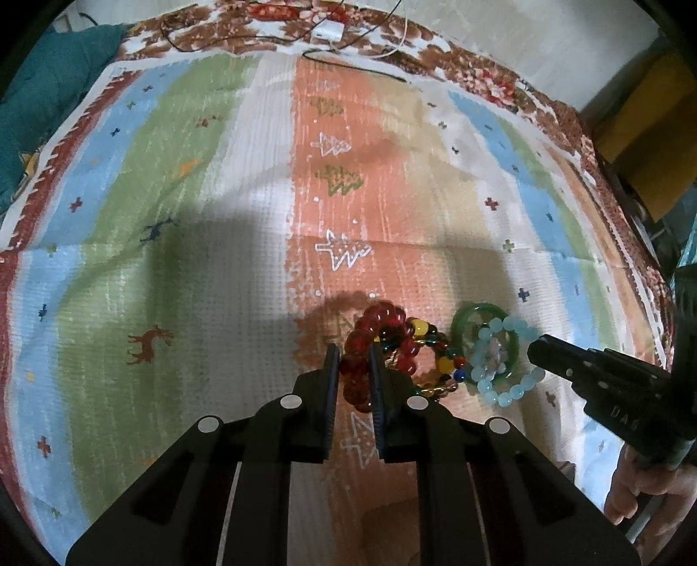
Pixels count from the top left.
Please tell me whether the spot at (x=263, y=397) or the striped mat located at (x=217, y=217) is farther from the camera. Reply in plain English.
The striped mat located at (x=217, y=217) is further away.
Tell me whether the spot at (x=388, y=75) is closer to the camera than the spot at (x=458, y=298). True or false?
false
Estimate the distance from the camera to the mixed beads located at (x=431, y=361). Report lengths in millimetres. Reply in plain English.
Roughly 187mm.
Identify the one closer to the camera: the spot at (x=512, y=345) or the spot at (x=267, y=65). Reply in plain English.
Should be the spot at (x=512, y=345).
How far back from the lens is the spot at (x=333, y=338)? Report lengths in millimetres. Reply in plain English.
Close to 175mm.
